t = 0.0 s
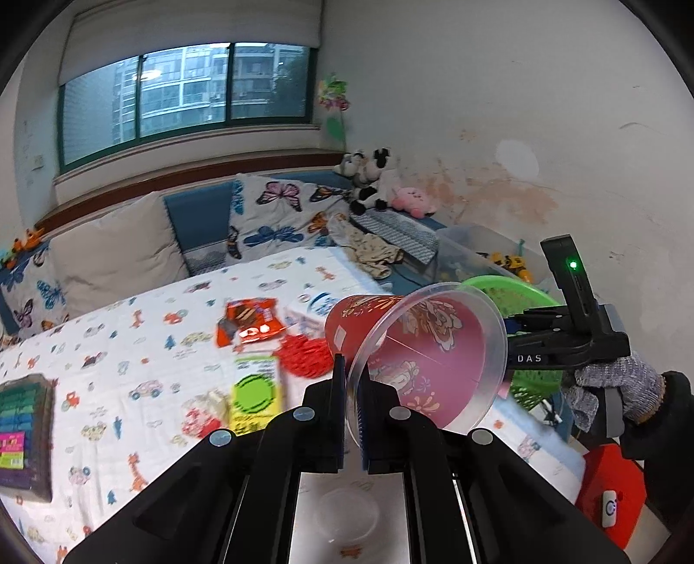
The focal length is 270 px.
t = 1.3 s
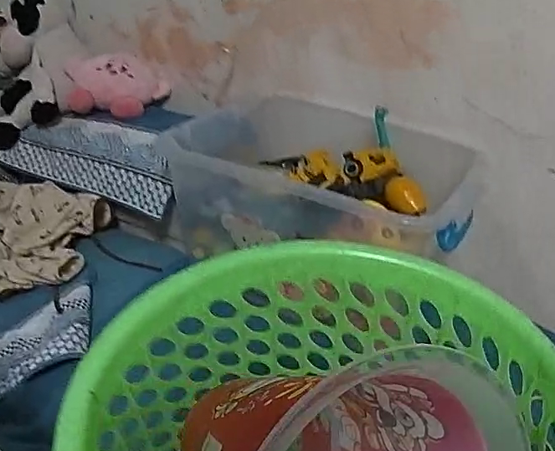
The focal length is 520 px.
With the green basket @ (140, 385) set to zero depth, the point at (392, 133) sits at 23 inches.
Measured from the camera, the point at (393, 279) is 13 inches away.
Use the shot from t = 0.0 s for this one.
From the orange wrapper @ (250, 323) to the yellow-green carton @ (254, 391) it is 5 inches.
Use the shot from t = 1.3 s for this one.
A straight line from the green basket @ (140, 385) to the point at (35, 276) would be 26 inches long.
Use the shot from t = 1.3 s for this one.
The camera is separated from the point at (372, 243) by 25 inches.
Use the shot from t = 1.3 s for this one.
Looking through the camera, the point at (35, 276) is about 33 inches away.
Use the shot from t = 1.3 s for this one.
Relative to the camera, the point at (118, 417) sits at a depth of 9 inches.
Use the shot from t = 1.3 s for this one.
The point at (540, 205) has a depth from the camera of 30 inches.
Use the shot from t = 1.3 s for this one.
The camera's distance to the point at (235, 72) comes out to 39 inches.
